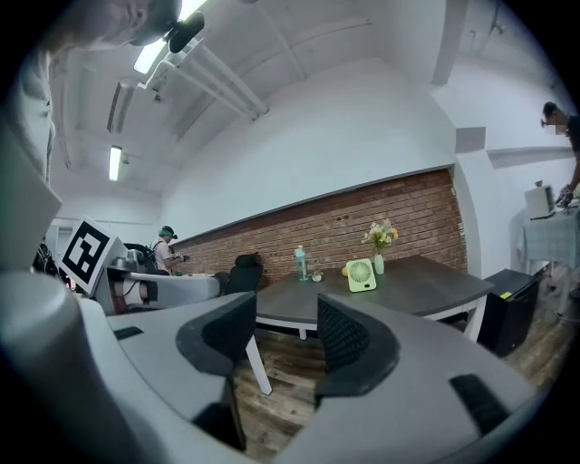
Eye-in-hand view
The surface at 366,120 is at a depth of 97.0 cm.
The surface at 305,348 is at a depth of 104.6 cm.
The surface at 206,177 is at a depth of 203.5 cm.
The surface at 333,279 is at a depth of 90.5 cm.
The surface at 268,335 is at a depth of 133.7 cm.
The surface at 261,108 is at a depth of 146.4 cm.
